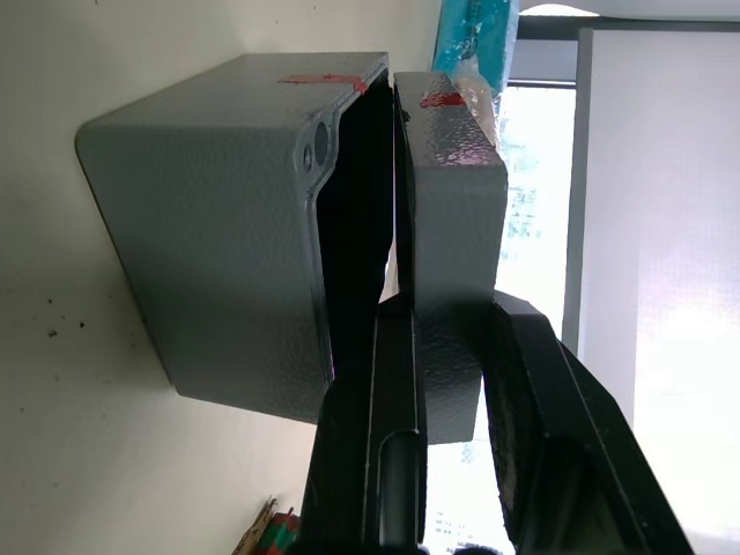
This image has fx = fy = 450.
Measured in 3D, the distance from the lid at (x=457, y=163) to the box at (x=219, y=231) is 4 centimeters.
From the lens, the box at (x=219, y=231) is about 8 centimeters away.
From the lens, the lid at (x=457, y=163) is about 8 centimeters away.
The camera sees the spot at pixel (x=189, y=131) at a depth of 7 centimeters.
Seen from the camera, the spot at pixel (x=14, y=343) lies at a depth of 7 centimeters.
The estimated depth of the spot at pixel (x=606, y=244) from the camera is 79 centimeters.
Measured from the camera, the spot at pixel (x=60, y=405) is 8 centimeters away.
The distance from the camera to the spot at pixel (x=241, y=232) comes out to 8 centimeters.
